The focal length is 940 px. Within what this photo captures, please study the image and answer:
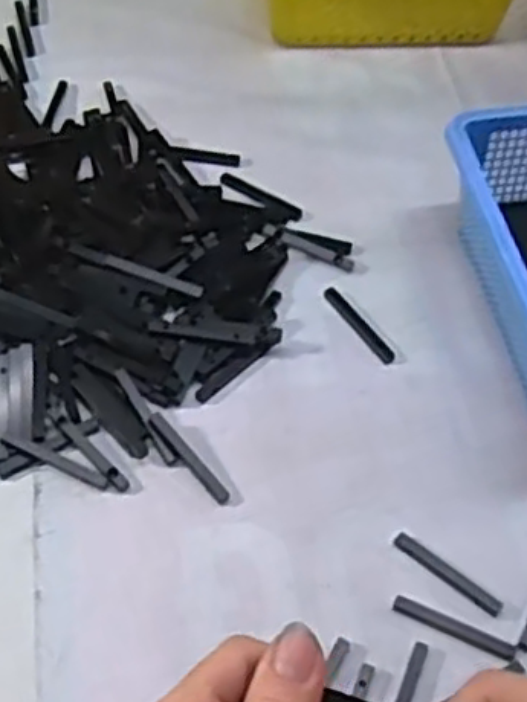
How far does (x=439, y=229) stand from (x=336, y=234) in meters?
0.081

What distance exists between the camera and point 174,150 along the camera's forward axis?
81.2 cm

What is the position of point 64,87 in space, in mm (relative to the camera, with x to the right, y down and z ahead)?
(-181, -239, 859)

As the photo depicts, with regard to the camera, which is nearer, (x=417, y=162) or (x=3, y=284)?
(x=3, y=284)

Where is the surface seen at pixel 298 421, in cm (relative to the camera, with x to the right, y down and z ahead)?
(2.4, 5.0, 65.6)

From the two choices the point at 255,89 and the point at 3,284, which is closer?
the point at 3,284

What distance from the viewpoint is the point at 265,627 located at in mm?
565

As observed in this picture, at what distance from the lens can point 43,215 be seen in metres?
0.738

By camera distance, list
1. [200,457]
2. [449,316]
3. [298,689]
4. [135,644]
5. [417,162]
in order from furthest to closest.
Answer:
[417,162], [449,316], [200,457], [135,644], [298,689]

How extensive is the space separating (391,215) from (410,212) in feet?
0.049

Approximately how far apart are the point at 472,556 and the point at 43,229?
0.401 metres

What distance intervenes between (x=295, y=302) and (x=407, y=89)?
0.288 metres

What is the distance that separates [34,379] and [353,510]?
0.785 feet

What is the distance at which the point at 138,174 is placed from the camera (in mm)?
770

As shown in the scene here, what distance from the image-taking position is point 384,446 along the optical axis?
655 mm

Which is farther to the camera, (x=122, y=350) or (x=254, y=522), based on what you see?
(x=122, y=350)

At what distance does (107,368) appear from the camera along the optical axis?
0.663 meters

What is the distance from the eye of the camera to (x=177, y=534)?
1.985ft

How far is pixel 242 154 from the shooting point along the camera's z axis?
823 millimetres

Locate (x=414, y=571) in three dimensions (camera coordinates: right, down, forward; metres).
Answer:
(0.095, 0.140, 0.591)

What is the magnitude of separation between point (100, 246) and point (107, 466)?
18.6 cm

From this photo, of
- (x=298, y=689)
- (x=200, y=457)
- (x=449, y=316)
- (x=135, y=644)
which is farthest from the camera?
(x=449, y=316)

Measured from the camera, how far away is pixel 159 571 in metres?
0.589
